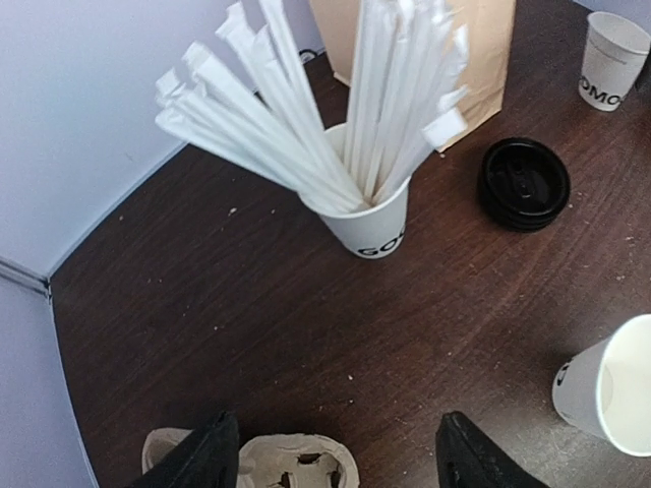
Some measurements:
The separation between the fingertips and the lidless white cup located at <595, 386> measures 161 millimetres.
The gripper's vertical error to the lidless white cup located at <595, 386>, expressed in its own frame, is 44 millimetres down.
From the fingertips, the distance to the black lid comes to 291 millimetres.
